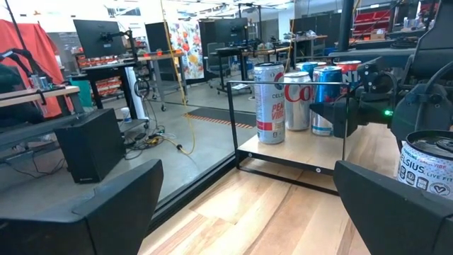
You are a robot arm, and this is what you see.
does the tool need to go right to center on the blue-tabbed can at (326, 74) Yes
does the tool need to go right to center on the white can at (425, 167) Yes
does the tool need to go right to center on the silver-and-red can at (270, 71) Yes
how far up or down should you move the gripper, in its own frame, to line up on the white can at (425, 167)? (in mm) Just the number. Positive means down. 45
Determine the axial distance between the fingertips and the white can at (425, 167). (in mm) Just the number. 82
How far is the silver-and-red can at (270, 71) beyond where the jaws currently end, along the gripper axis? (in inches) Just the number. 14
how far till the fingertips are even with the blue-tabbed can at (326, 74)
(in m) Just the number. 0.36
